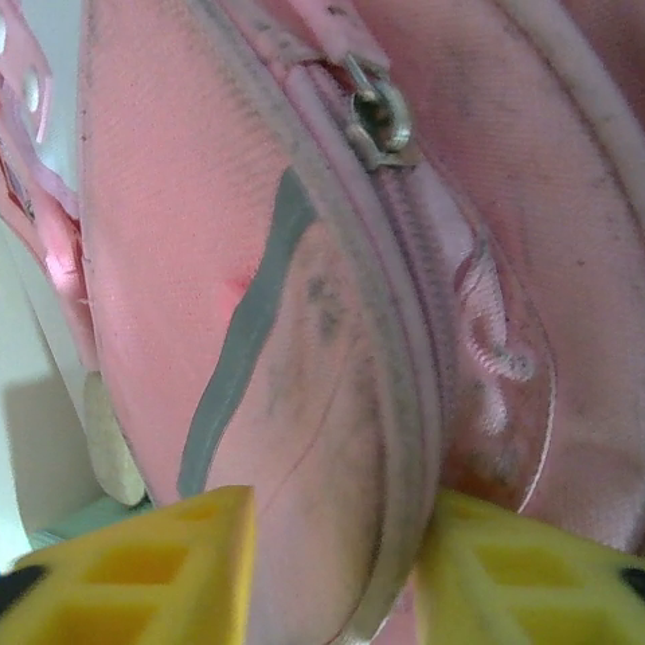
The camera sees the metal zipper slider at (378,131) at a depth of 7.1 centimeters.
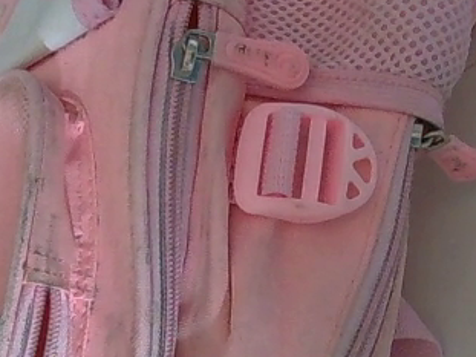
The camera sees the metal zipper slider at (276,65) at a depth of 17.4 centimeters.
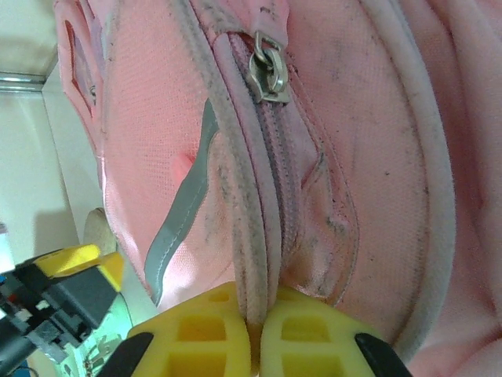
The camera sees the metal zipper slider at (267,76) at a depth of 7.3 centimeters.
